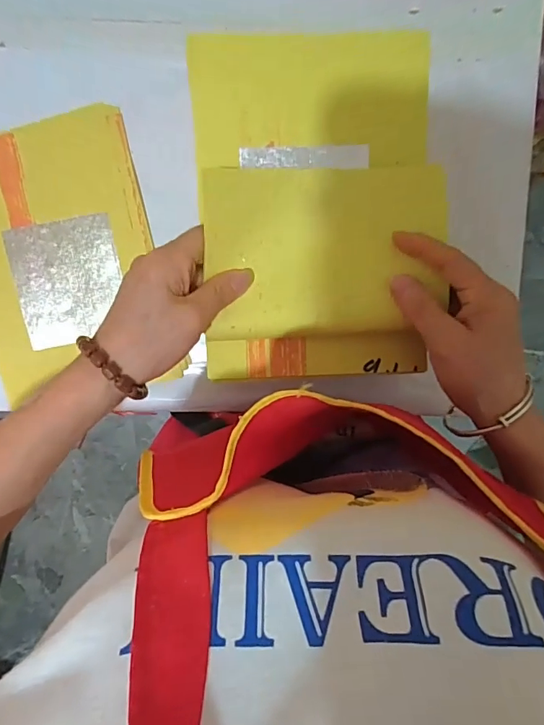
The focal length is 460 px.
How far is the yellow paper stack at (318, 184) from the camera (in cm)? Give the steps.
Edge pixels: (315, 34), (315, 376)
Actual size ~ 22.6 cm
Size in pixels = 376 - 34 = 342 px
Distance = focal length * actual size / size in pixels = 460 * 22.6 / 342 = 30.4 cm
